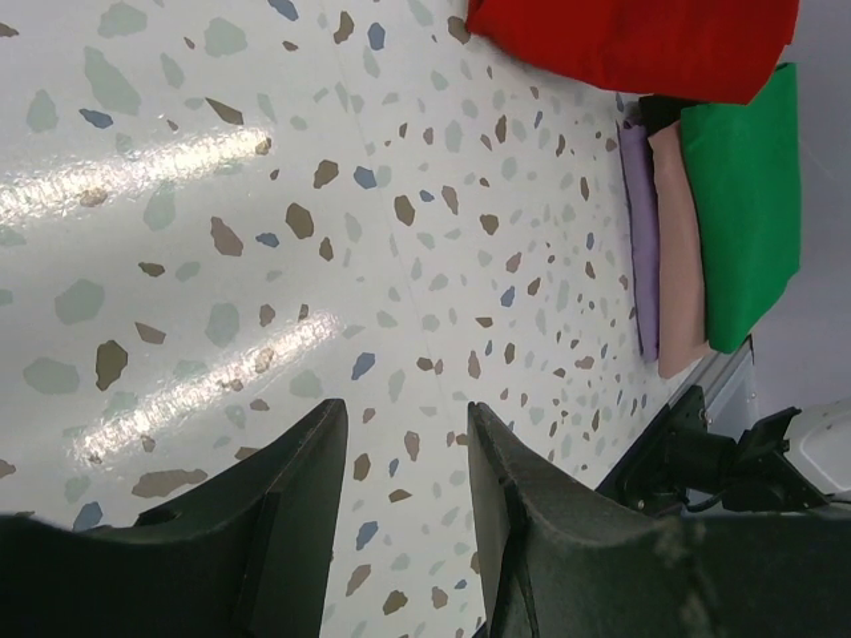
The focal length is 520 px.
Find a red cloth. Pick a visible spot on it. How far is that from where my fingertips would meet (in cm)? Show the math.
Where the fingertips would meet: pixel (405, 409), depth ≈ 14.8 cm
Red cloth: pixel (696, 49), depth ≈ 31.5 cm
Forward = object depth − fingertip depth = 31.5 − 14.8 = 16.7 cm
Right of the fingertips ≈ 16.9 cm
Down from the fingertips ≈ -19.2 cm
Distance = √(forward² + right² + down²) = √(16.7² + 16.9² + (-19.2)²) = 30.5 cm
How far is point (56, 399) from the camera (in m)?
0.203
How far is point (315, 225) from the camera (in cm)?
27.5
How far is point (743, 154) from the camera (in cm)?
43.6
